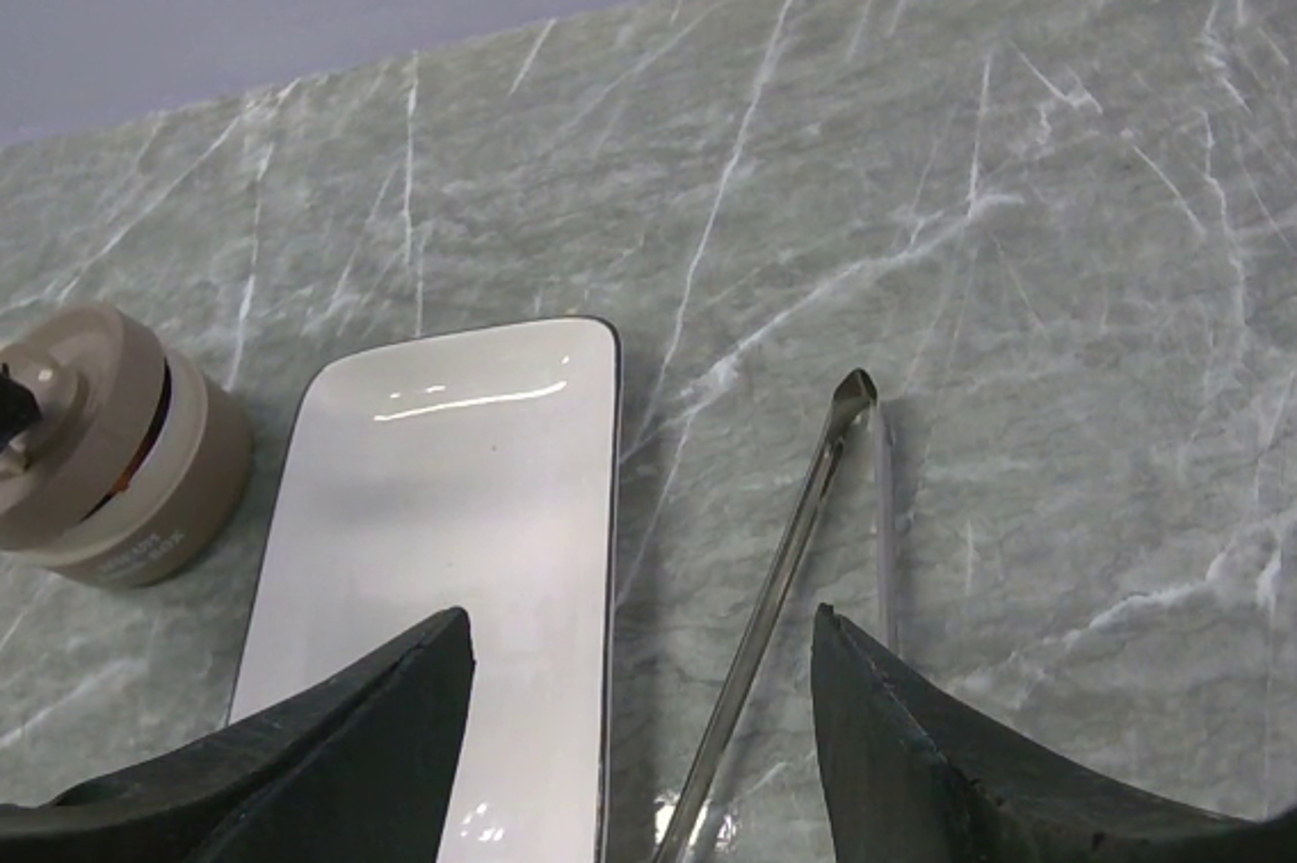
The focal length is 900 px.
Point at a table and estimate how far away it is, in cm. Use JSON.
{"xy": [1062, 323], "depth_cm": 35.8}
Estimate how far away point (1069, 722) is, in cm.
29.5
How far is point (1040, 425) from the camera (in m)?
0.342
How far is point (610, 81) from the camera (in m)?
0.495
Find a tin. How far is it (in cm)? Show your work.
Location: (149, 501)
Opposite edges: (57, 572), (150, 329)
Apparent size = sqrt((150 - 57)^2 + (572 - 329)^2) = 260 px
Actual size: about 11.4 cm
Distance from the camera = focal length * actual size / apparent size = 900 * 11.4 / 260 = 39.5 cm
